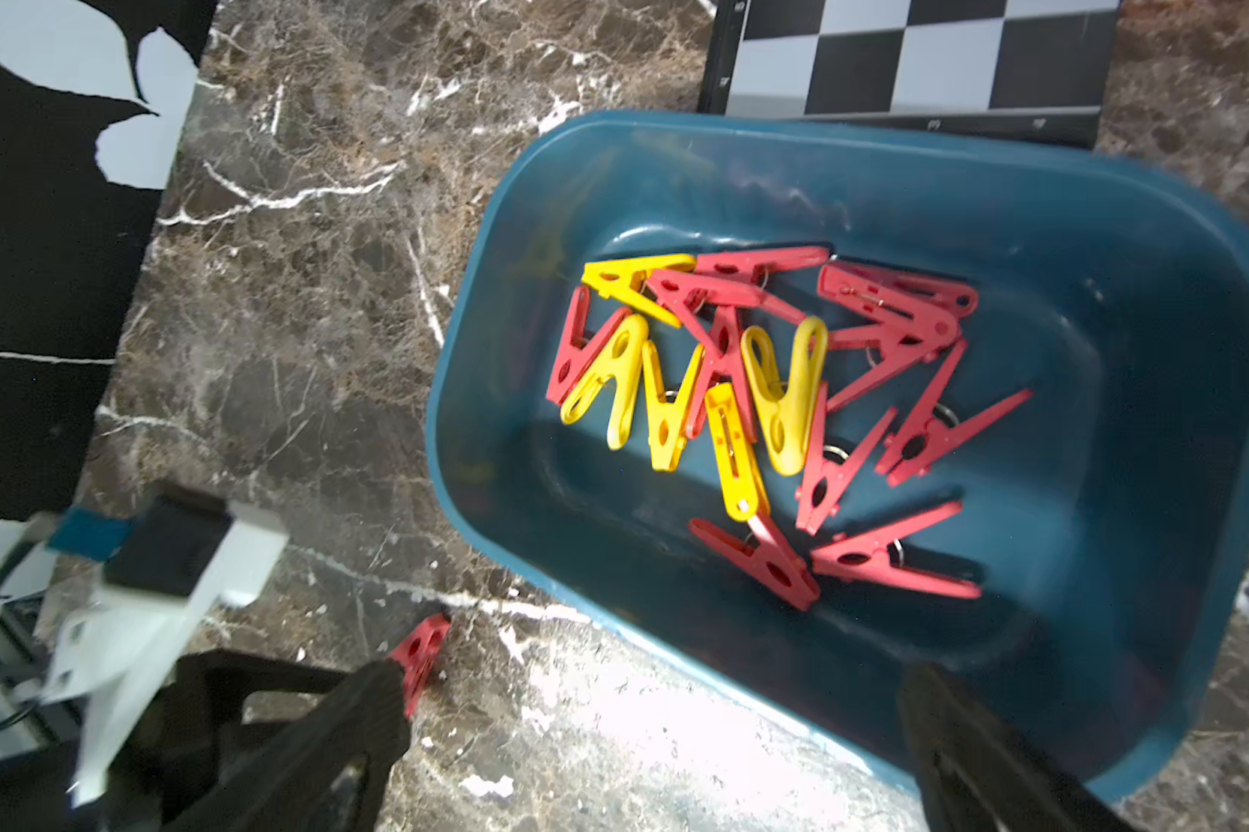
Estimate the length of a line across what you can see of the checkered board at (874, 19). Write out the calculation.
True span ≈ 14.2 cm
Opposite edges: (720, 6), (1112, 40)
Span in the image = √((1112 - 720)² + (40 - 6)²) = 393 px
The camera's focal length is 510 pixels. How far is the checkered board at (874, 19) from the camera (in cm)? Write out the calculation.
Distance = focal length · true span / span in the image = 510 · 14.2 / 393 = 18.4 cm
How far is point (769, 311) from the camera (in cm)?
21.8
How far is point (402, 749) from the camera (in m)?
0.10
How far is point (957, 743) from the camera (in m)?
0.08
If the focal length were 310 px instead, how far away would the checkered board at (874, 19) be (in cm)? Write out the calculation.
Distance = focal length · true span / span in the image = 310 · 14.2 / 393 = 11.2 cm
